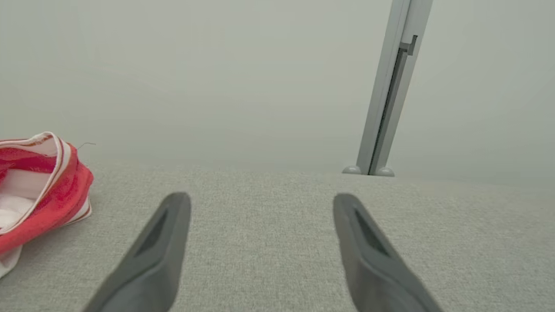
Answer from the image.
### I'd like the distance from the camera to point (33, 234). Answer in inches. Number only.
10.1

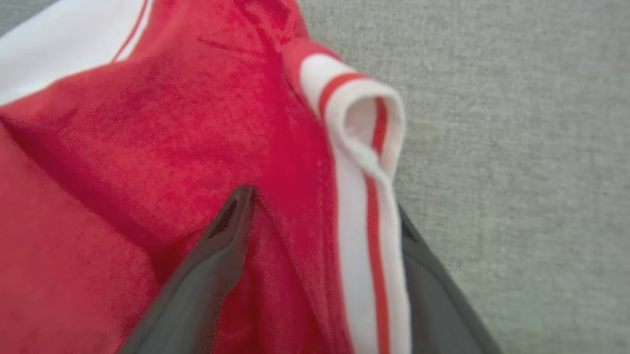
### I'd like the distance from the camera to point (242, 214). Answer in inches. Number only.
3.5

